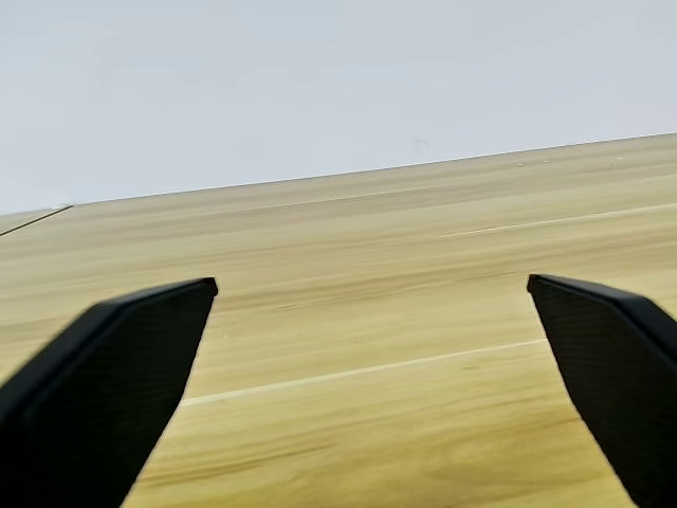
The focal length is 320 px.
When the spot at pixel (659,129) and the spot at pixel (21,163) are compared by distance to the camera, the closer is the spot at pixel (21,163).
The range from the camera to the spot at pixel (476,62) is 596 mm.
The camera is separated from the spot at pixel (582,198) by 410 mm.
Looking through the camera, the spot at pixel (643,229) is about 322 mm away.
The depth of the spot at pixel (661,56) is 619 mm.
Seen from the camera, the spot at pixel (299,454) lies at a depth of 150 mm.
